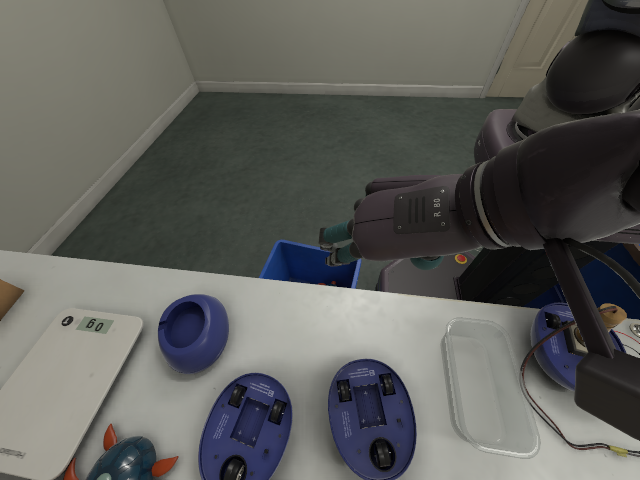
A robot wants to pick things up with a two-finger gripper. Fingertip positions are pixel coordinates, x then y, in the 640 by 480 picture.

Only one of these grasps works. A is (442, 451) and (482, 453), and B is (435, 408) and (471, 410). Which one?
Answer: B

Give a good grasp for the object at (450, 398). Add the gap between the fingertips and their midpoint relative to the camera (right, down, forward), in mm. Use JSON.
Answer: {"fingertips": [[437, 382], [460, 384]], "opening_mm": 31, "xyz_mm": [185, 206, 368]}

